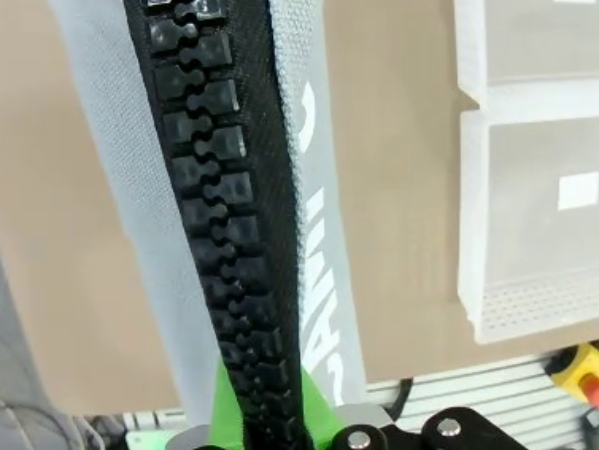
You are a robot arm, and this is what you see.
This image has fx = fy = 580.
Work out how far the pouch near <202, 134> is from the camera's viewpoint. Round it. About 9 cm.
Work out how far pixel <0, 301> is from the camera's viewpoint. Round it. About 147 cm.
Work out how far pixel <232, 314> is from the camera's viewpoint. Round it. About 11 cm.
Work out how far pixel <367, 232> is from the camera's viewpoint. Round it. About 54 cm.
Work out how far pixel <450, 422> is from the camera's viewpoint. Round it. About 11 cm.
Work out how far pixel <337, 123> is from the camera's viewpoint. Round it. About 49 cm.
